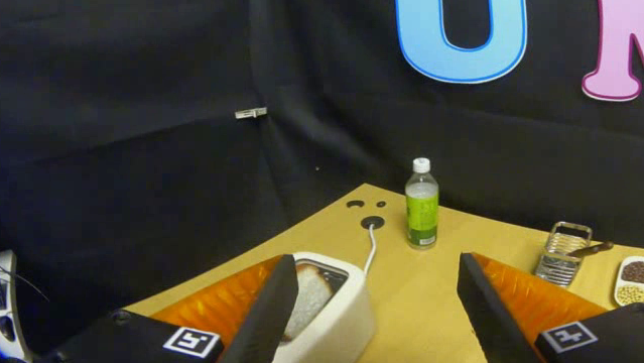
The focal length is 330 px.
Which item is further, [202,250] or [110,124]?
[202,250]

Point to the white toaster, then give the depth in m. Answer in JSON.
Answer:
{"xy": [332, 344], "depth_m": 0.322}

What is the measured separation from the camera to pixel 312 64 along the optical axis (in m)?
0.876

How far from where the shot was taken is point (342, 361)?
35.9cm

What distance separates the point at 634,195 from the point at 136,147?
117.3 centimetres

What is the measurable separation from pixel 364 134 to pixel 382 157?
0.281 feet

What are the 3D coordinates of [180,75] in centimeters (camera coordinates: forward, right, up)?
(82.7, -41.0, 31.8)

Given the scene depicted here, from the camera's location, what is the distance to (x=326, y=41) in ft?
2.650

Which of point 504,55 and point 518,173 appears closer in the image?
point 504,55

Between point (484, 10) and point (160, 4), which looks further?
point (160, 4)

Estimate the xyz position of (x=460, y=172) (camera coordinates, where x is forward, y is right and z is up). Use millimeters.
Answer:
(708, 312, 16)

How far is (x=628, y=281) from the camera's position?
0.354 metres

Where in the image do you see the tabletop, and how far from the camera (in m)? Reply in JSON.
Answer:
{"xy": [423, 329], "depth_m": 0.442}

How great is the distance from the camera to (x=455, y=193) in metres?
0.743

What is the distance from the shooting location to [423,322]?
1.492ft

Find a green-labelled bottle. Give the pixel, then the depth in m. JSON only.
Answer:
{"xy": [420, 204], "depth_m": 0.573}

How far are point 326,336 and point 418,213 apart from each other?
34.8cm

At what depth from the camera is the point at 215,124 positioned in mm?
936

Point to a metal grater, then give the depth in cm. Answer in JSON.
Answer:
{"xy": [563, 252], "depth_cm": 42.5}

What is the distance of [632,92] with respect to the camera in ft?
1.187

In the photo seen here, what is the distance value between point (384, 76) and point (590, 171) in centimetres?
52.4
